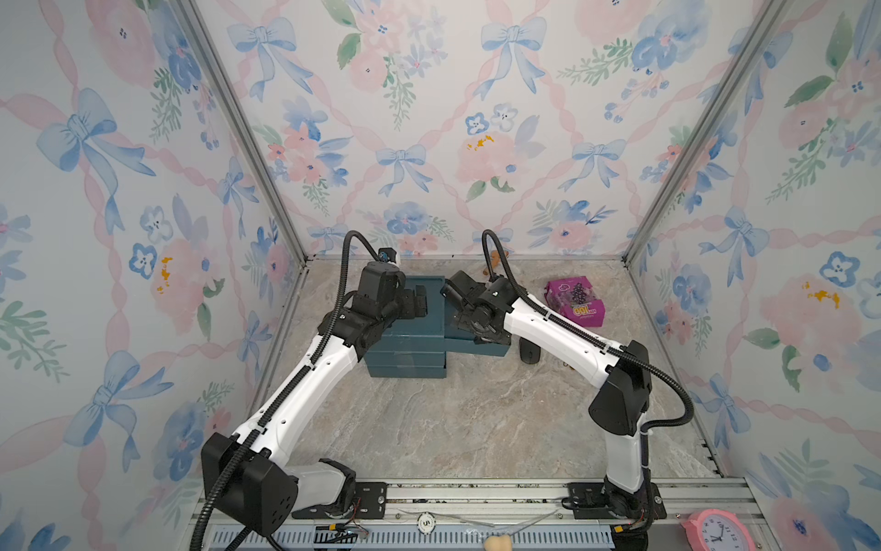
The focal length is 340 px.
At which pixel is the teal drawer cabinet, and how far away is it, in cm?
(411, 349), 81.9 cm
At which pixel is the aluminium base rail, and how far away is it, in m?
(538, 505), 0.765 m
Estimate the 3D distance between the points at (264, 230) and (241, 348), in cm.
35.7
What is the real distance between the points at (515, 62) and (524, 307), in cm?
61.8
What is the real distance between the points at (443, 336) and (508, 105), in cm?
61.4
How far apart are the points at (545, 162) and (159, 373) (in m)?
1.042
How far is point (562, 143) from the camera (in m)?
0.957
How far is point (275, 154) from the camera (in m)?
0.964
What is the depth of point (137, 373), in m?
0.593
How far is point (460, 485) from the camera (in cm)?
79.1
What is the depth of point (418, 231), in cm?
119.4
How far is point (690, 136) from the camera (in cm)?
92.4
